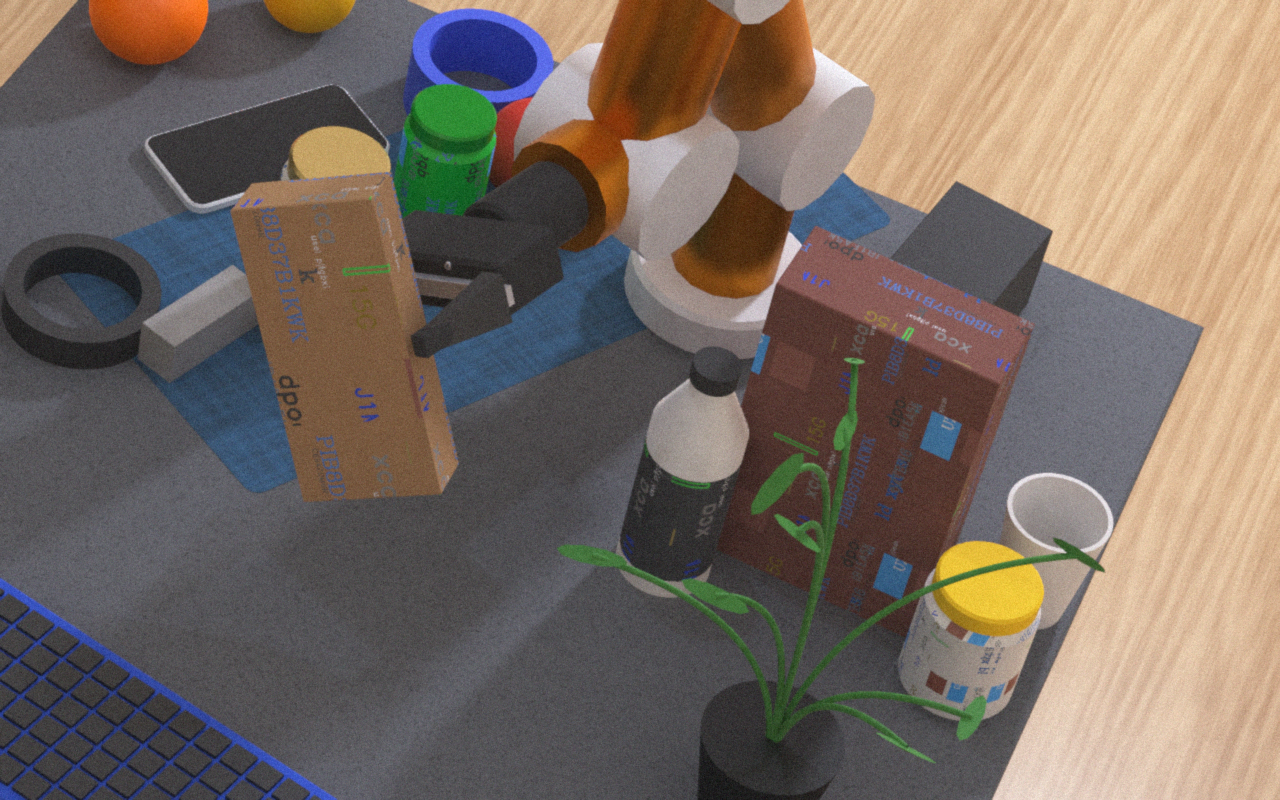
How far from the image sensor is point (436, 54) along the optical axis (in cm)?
271.4

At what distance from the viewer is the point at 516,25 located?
8.900ft

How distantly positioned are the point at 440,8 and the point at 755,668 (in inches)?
66.35

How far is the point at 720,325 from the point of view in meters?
2.558

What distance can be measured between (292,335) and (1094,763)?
124.9cm

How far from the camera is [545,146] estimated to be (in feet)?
7.680

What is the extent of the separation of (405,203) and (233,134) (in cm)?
14.1

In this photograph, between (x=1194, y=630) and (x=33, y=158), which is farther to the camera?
(x=1194, y=630)

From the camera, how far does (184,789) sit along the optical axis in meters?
2.230

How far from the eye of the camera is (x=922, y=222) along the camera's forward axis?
261.0 centimetres

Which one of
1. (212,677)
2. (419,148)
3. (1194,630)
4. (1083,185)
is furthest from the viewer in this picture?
(1083,185)

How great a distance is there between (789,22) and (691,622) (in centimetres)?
37.7

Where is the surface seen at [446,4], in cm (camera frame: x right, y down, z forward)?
(-19.0, -38.8, 380.0)

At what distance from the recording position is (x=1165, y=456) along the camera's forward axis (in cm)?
353.5

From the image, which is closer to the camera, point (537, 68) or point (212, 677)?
point (212, 677)

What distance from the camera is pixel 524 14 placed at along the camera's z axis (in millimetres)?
3811

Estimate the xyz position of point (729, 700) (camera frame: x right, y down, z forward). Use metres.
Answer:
(0.052, 0.176, 2.269)
